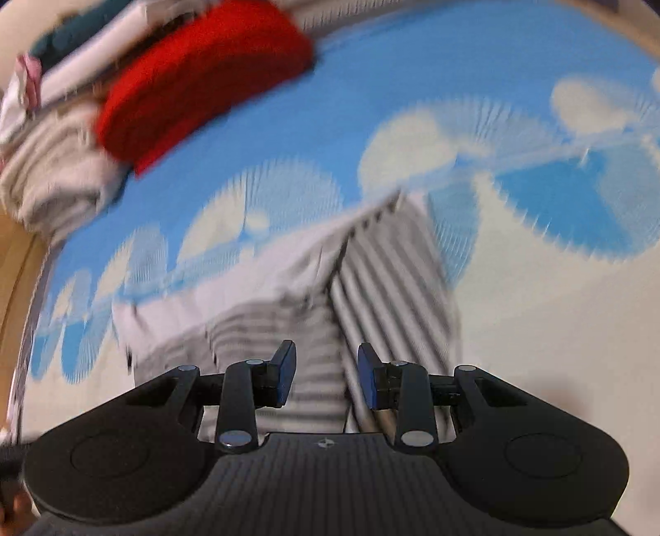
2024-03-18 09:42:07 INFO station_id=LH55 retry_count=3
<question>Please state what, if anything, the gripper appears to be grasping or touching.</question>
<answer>The gripper's jaws are open in front of a grey and white striped cloth, and they do not clearly appear to be grasping anything.</answer>
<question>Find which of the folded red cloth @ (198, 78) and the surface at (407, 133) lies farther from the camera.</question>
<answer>the folded red cloth @ (198, 78)</answer>
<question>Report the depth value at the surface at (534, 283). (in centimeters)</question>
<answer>approximately 23.1 centimetres</answer>
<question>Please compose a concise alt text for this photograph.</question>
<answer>A black two-jaw gripper faces a crumpled striped cloth on a blue and cream patterned sheet, with folded textiles behind.</answer>
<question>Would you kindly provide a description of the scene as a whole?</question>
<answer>A black gripper with two open jaws is positioned above a surface covered by a blue and cream patterned sheet. A rumpled striped grey and white cloth lies in front of the jaws. Several folded textiles, including a bright red one, are gathered along the upper left edge.</answer>
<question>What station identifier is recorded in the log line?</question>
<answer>The recorded station identifier is LH55.</answer>
